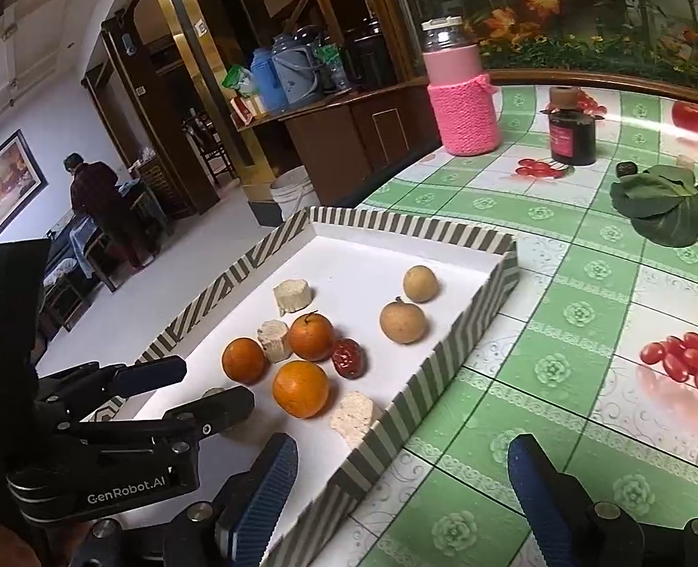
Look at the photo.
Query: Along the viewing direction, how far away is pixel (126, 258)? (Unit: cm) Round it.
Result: Depth: 311 cm.
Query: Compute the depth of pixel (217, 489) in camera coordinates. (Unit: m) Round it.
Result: Around 0.19 m.
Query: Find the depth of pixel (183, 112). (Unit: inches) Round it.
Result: Maybe 152 in.
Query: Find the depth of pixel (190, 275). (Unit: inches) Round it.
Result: Around 95 in.
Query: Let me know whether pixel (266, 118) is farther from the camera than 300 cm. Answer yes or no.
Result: No
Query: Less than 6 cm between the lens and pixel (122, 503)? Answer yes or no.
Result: No
